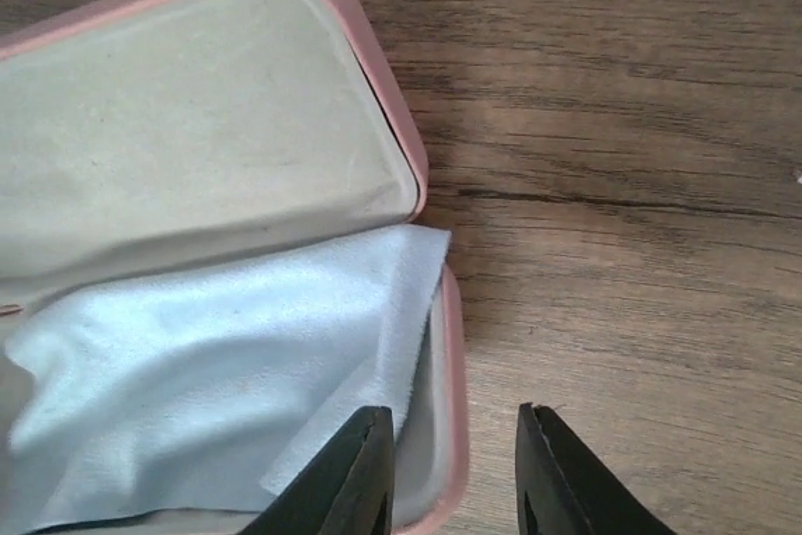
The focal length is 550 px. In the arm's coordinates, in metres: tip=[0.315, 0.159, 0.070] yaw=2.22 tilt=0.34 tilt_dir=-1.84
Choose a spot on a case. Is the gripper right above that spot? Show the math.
Case: at (305, 123)
Where the gripper would land: (470, 400)
Offset right in the picture ≈ -0.038 m
Offset up in the picture ≈ 0.055 m
Picture right, in the arm's axes = (cos(yaw), sin(yaw)) = (cos(2.22), sin(2.22)) = (-0.605, 0.797)
Picture up, in the arm's axes = (-sin(yaw), cos(yaw)) = (-0.797, -0.605)
Move = offset right × picture right + offset up × picture up = -0.038 × (-0.605, 0.797) + 0.055 × (-0.797, -0.605) = (-0.021, -0.064) m
Target = tip + move = (0.315, 0.159) + (-0.021, -0.064) = (0.294, 0.095) m
Distance to move = √((-0.021)² + (-0.064)²) = 0.067 m
Lined up (within 0.02 m)? 0.067 ≥ 0.02, so no
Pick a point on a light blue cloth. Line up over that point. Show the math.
Light blue cloth: at (191, 388)
Where the gripper would land: (470, 400)
Offset right in the picture ≈ -0.076 m
Offset up in the picture ≈ -0.010 m (as if seen from straight overhead; perspective puts the point's pixel above the landing spot)
Picture right, in the arm's axes = (cos(yaw), sin(yaw)) = (cos(2.22), sin(2.22)) = (-0.605, 0.797)
Picture up, in the arm's axes = (-sin(yaw), cos(yaw)) = (-0.797, -0.605)
Move = offset right × picture right + offset up × picture up = -0.076 × (-0.605, 0.797) + (-0.010) × (-0.797, -0.605) = (0.054, -0.055) m
Target = tip + move = (0.315, 0.159) + (0.054, -0.055) = (0.369, 0.104) m
Distance to move = √(0.054² + (-0.055)²) = 0.077 m
Lined up to begin with (within 0.02 m)? 0.077 ≥ 0.02, so no
